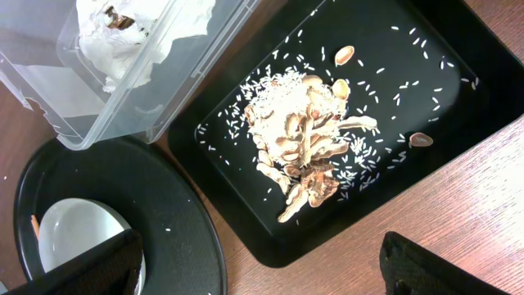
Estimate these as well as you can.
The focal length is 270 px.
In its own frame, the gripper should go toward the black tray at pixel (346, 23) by 8.0 cm to the right and 7.4 cm up.
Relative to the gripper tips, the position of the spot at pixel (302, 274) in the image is lower.
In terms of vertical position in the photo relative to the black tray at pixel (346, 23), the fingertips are further down.
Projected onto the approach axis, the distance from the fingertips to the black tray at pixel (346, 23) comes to 20.2 cm.
